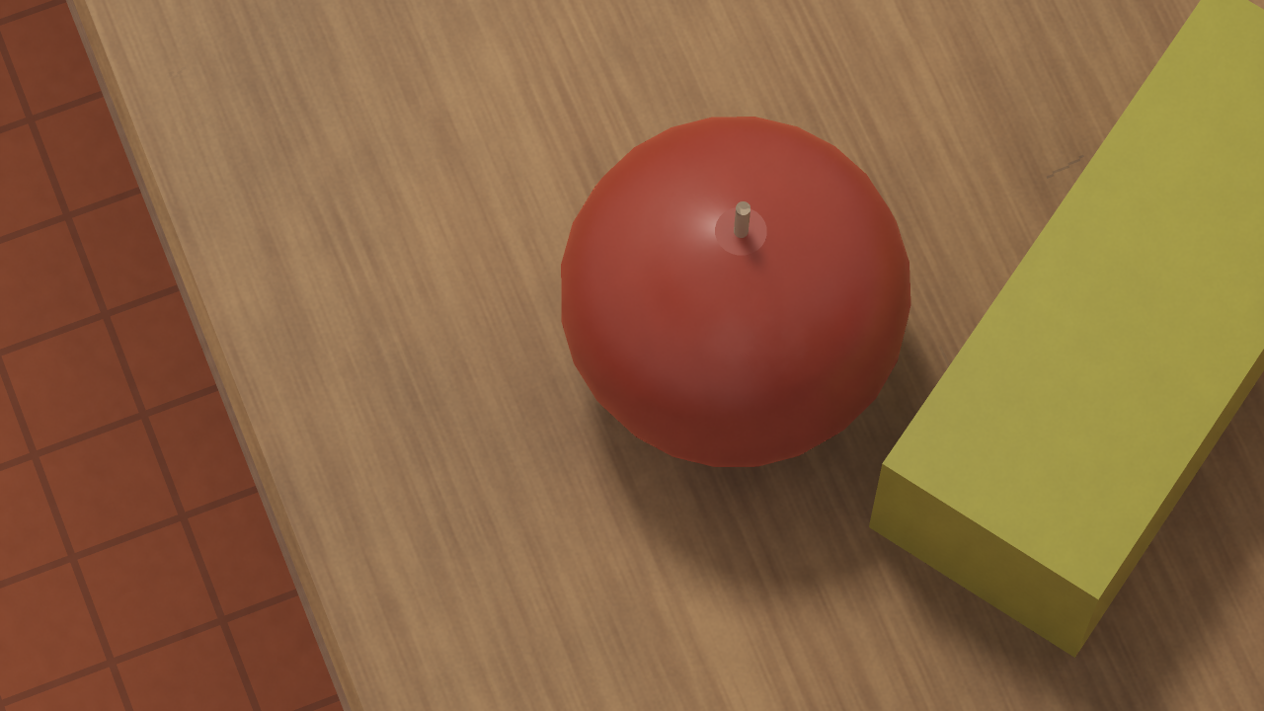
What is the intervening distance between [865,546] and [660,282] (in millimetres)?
72

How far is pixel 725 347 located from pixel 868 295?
1.08 inches

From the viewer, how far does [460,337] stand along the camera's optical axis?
0.756 m

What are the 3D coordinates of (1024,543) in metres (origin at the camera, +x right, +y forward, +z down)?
(0.067, 0.707, 0.032)

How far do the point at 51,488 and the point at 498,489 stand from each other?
0.858 meters

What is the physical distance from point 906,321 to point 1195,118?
64mm

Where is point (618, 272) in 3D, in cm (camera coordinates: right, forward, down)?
(-0.2, 70.7, -1.4)

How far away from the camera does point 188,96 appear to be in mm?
772

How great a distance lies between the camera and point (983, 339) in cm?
72.0

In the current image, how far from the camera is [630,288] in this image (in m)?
0.705

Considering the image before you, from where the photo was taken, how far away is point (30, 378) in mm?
1596

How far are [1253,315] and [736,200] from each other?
94 mm

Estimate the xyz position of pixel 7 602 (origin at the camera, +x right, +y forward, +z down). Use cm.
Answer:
(-23.6, 156.4, 9.3)

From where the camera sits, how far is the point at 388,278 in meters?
0.760

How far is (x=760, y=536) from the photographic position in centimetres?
74.4

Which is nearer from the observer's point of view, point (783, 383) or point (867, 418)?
point (783, 383)

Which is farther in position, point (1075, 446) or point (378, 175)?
point (378, 175)

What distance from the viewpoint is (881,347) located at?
71.4cm

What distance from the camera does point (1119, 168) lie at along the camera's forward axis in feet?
2.399

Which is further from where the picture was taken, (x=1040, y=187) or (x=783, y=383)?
(x=1040, y=187)

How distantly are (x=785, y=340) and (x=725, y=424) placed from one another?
0.019 meters
